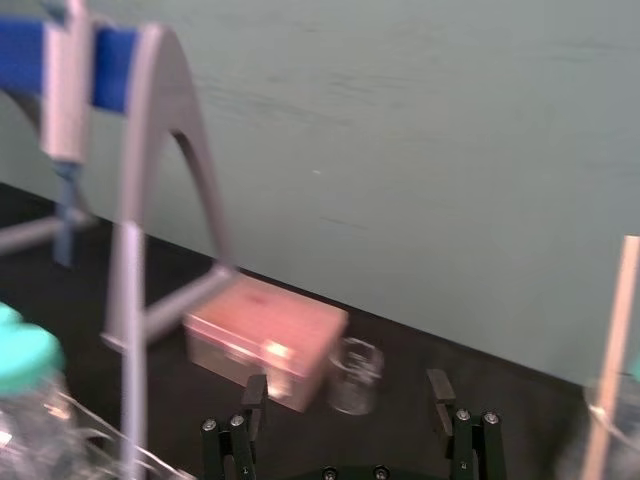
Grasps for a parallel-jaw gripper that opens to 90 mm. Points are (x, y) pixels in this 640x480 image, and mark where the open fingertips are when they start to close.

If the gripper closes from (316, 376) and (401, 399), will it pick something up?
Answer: No

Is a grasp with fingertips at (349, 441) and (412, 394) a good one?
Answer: No

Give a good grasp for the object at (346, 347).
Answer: [[323, 407], [387, 369]]

